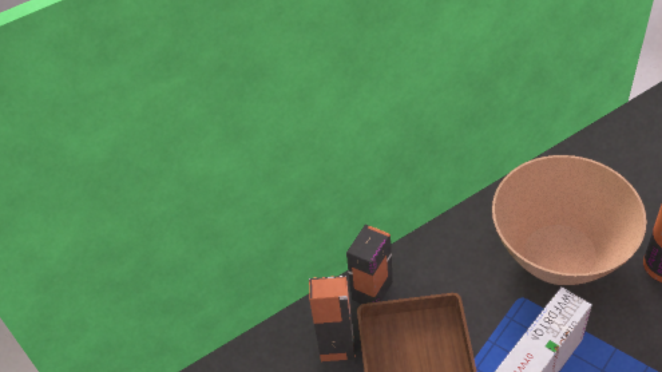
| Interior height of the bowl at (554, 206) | 3.2 in |
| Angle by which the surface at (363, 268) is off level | 90° |
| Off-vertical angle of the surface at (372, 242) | 90° |
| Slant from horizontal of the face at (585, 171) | 70° |
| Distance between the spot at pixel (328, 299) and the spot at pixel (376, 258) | 3.7 in |
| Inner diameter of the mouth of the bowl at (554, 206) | 6.6 in |
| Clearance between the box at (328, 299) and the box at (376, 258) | 1.8 in |
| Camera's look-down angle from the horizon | 50° |
